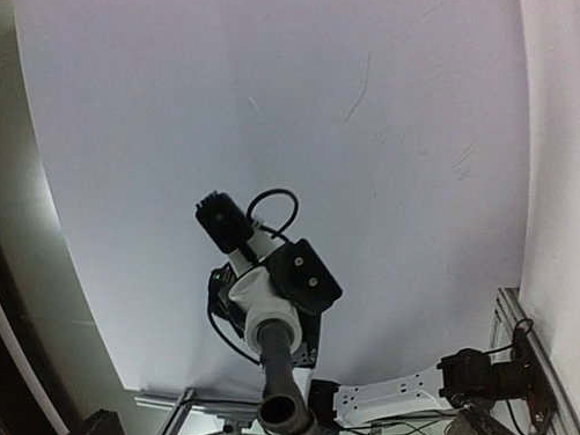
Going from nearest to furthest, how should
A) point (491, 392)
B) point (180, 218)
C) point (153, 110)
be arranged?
point (491, 392)
point (153, 110)
point (180, 218)

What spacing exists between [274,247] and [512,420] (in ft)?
1.951

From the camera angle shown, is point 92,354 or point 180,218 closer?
point 180,218

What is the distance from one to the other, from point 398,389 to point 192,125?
568mm

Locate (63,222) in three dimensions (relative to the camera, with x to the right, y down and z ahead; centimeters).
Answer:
(-52.9, 0.7, 83.0)

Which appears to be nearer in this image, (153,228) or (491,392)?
(491,392)

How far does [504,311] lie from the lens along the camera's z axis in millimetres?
663

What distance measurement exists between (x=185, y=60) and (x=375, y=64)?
0.324 m

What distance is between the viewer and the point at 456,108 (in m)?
0.588

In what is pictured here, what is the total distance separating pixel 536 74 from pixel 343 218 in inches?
15.92

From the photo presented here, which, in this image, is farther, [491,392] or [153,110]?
[153,110]

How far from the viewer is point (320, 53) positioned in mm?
606

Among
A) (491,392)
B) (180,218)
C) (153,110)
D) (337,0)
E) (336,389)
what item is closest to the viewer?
(491,392)

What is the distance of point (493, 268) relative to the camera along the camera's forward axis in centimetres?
67.1

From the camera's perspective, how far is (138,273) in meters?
0.830

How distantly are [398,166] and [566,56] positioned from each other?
12.80 inches

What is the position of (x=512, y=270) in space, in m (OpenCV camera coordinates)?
(0.417, 0.095, 0.665)

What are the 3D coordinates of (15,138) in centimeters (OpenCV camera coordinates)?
(-99.2, -30.0, 119.6)

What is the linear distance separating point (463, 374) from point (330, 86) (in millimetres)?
492

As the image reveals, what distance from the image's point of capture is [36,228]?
1.325 m

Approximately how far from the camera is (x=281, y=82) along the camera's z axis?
63.5 centimetres

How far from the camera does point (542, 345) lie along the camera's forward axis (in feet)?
1.711

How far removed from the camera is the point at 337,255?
0.725m
